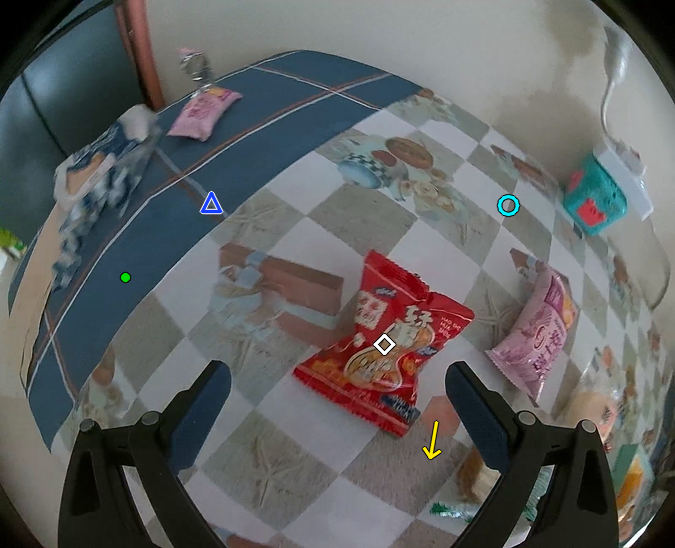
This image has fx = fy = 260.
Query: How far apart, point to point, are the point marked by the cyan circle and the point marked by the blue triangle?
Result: The distance is about 288 millimetres.
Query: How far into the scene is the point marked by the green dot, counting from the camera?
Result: Somewhere near 160 millimetres.
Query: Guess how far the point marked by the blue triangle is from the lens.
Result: 191 millimetres from the camera.
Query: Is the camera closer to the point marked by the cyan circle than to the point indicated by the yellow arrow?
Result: No.
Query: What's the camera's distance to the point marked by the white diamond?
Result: Around 118 millimetres.
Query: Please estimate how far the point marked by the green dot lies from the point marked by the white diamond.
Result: 202 millimetres
